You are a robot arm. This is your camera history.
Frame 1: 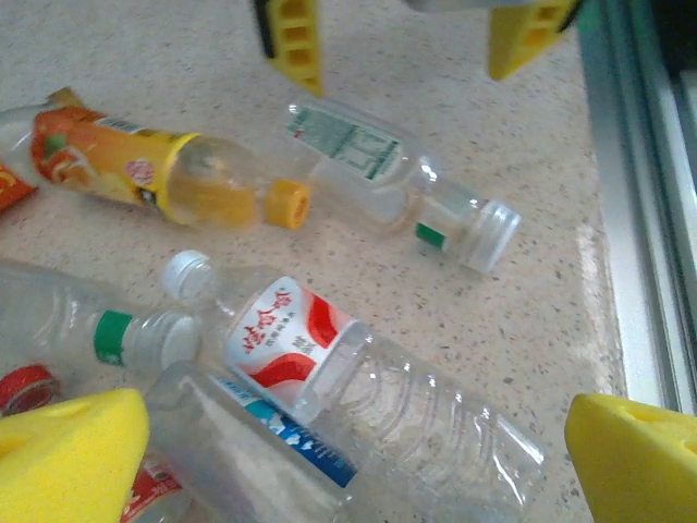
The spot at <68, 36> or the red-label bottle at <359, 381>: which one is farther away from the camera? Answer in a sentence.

Between the spot at <68, 36> and the red-label bottle at <359, 381>, the greater distance from the camera belongs to the spot at <68, 36>.

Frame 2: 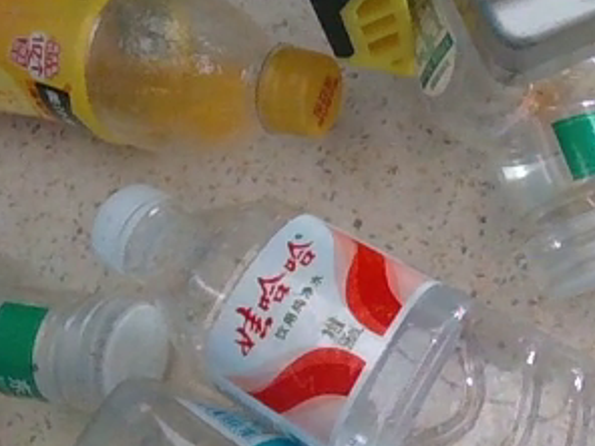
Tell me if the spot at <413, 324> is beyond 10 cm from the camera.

Yes.

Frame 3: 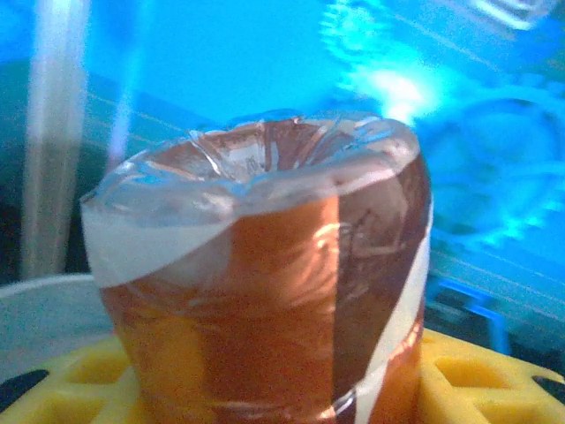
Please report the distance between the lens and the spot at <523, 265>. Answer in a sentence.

In this image, the depth of the spot at <523, 265> is roughly 60.3 cm.

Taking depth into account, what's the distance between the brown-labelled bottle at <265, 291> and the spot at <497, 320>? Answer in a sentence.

A string stretched from the brown-labelled bottle at <265, 291> to the spot at <497, 320> would measure 77.8 cm.

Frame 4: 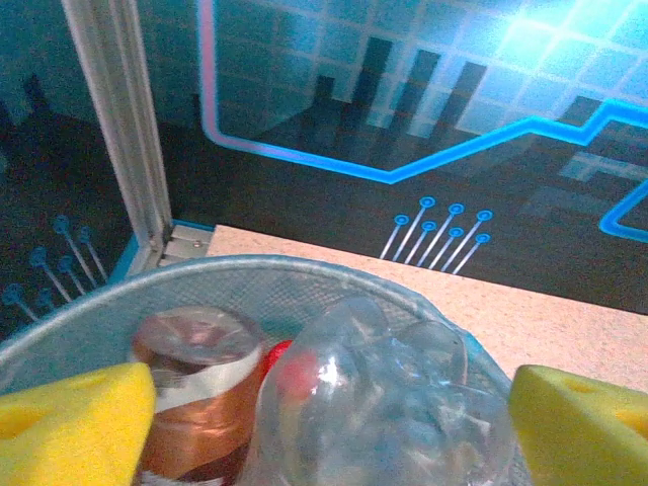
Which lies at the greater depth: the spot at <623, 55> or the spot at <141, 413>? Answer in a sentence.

Measured from the camera, the farther of the spot at <623, 55> and the spot at <141, 413> is the spot at <623, 55>.

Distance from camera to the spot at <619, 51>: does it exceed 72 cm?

No.

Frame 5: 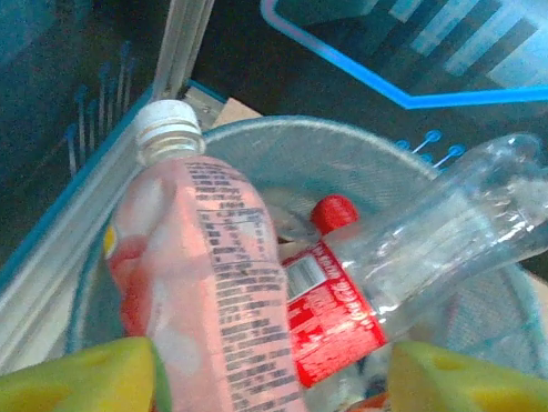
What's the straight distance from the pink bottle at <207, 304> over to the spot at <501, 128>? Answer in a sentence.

The vector from the pink bottle at <207, 304> to the spot at <501, 128> has a length of 48.8 cm.

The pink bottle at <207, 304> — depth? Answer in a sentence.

From the lens, the pink bottle at <207, 304> is about 14.1 cm away.

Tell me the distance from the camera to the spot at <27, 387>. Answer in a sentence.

Looking through the camera, the spot at <27, 387> is about 6.9 cm away.

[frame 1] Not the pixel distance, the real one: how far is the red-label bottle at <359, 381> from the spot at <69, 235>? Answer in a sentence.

A straight line from the red-label bottle at <359, 381> to the spot at <69, 235> would be 27.4 cm long.

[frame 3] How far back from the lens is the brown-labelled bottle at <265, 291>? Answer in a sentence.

In camera coordinates, the brown-labelled bottle at <265, 291> has a depth of 5.1 cm.

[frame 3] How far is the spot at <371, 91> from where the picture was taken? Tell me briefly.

The spot at <371, 91> is at a depth of 46.3 cm.

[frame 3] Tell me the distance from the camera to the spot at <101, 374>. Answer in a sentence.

Measured from the camera, the spot at <101, 374> is 6.8 cm away.

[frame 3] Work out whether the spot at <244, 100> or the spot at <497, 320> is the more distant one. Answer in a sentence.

Between the spot at <244, 100> and the spot at <497, 320>, the greater distance from the camera belongs to the spot at <497, 320>.

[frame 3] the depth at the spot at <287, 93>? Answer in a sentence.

From where the picture was taken, the spot at <287, 93> is about 46.5 cm away.

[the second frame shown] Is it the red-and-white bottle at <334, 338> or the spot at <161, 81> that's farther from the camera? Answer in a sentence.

For the red-and-white bottle at <334, 338> versus the spot at <161, 81>, the deeper object is the spot at <161, 81>.

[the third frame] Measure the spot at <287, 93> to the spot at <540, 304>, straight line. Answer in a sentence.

The spot at <540, 304> lies at a distance from the spot at <287, 93> of about 61.9 cm.

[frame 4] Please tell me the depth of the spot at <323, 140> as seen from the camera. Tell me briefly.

The spot at <323, 140> sits 42.0 cm from the camera.

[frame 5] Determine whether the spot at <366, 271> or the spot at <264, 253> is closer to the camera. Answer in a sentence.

Weighing the spot at <366, 271> against the spot at <264, 253> for camera distance, the nearer is the spot at <264, 253>.

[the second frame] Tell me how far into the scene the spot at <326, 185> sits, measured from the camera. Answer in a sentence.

Measured from the camera, the spot at <326, 185> is 29.9 cm away.

